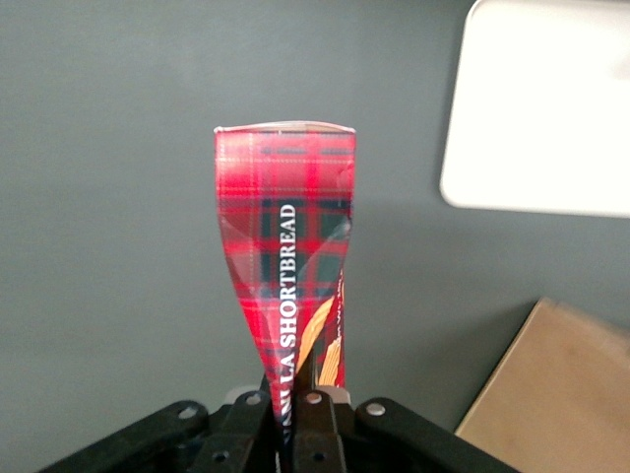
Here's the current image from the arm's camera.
Quick one: depth of the box at pixel [285, 266]? Use meters. Tell me briefly.
Maybe 0.111 m.
How far off is the spot at pixel [610, 157] from whoever took this picture? Use meters. Tell me briefly.
Roughly 0.532 m from the viewpoint.
Find the distance between the spot at pixel [211, 337] and the camera. Use meters. Tell me briefly.
Roughly 0.598 m from the viewpoint.
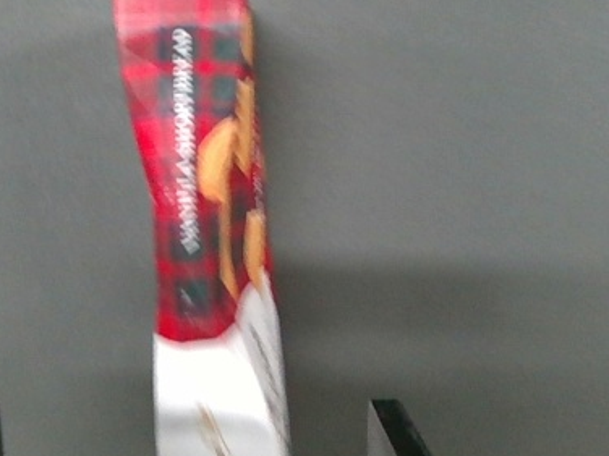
Quick one: depth of the spot at pixel [51, 120]? Use meters. Tell me briefly.
Maybe 0.275 m.
How far off is the spot at pixel [263, 143] from whoever took this picture? Use meters. Tell me briefly.
Roughly 0.287 m from the viewpoint.
Find the distance between the box at pixel [198, 178] and the camera. Use meters. Tell me briefly.
Roughly 0.190 m from the viewpoint.
